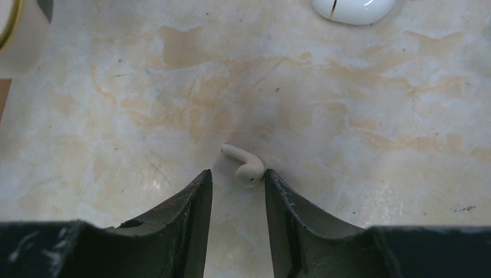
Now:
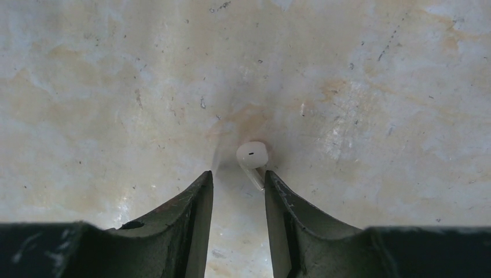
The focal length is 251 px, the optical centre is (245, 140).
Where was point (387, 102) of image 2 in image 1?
out of view
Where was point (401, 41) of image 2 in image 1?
out of view
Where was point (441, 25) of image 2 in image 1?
out of view
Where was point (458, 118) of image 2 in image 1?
out of view
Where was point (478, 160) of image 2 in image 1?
out of view
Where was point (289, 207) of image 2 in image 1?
on the gripper
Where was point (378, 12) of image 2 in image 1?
out of view
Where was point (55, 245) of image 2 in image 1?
on the gripper
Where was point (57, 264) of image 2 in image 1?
on the gripper
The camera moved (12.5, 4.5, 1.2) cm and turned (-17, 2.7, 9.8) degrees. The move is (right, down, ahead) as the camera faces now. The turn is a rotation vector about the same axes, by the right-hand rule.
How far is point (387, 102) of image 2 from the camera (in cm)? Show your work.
Same point in image 1: out of view, so can't triangulate
Depth ≈ 13.4 cm
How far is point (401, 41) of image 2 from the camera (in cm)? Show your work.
Same point in image 1: out of view, so can't triangulate
Depth ≈ 12.5 cm
